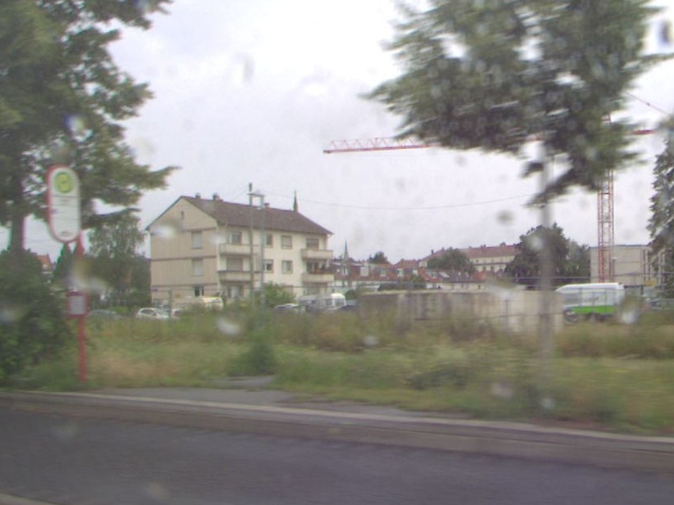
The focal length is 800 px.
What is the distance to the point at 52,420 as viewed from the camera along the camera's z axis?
11125mm

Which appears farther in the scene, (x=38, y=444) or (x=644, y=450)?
(x=38, y=444)

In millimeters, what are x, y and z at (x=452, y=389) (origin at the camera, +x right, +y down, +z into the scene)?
(1631, 1855, 11164)

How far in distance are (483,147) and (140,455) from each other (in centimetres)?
469

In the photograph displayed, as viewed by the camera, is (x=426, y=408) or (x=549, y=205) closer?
(x=549, y=205)

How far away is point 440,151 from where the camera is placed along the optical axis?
387 inches

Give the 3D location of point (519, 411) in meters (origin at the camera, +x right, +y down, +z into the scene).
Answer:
(2.03, 1.68, 8.64)

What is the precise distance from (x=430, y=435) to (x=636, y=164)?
14.7 ft

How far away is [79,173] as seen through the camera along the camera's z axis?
50.6 feet

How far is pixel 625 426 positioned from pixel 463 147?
10.8 feet

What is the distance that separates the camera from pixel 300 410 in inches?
399

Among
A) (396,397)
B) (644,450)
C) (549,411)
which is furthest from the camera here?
(396,397)

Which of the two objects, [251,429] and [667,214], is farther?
[667,214]

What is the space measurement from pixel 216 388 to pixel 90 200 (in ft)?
13.4

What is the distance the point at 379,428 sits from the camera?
838 centimetres

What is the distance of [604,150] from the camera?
800cm

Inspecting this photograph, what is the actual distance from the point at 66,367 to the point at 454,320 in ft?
35.4

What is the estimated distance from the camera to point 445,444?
25.4 ft

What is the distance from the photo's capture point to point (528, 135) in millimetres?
8261

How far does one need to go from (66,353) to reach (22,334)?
0.75 metres

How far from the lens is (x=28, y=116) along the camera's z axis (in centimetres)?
1433

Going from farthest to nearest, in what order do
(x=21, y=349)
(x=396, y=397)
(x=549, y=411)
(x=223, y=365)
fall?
(x=223, y=365), (x=21, y=349), (x=396, y=397), (x=549, y=411)

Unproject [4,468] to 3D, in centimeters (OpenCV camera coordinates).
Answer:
(-317, 203, 831)
